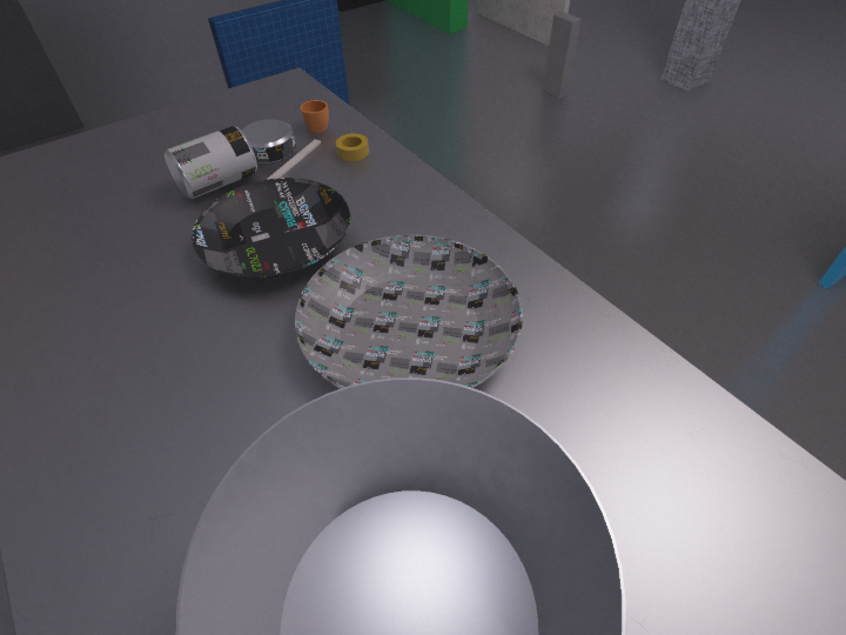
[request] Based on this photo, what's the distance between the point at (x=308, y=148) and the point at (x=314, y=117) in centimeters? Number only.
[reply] 5.8
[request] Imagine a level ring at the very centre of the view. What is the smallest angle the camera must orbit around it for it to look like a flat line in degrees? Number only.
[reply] 48
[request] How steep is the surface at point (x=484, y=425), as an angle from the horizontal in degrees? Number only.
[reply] 85
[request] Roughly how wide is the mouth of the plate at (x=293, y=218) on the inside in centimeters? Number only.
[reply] 20.4
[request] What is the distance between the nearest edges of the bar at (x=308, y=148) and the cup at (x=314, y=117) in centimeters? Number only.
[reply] 2.5
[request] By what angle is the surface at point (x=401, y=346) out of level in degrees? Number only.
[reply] 0
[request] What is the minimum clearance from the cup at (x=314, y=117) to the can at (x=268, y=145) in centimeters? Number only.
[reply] 3.4
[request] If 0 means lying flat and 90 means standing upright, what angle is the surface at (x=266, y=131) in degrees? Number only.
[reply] 0
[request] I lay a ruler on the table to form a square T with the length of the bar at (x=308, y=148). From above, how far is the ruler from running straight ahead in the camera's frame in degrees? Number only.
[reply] 63
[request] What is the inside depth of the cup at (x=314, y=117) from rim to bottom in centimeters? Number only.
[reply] 3.4
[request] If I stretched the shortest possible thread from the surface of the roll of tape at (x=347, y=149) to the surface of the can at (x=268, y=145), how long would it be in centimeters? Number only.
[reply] 6.9
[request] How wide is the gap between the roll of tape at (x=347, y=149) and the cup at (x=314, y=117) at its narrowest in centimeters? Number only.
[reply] 5.7
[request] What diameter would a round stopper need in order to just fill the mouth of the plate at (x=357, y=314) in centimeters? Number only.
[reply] 24.7
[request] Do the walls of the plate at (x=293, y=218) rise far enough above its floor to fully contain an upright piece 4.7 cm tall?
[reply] Nope
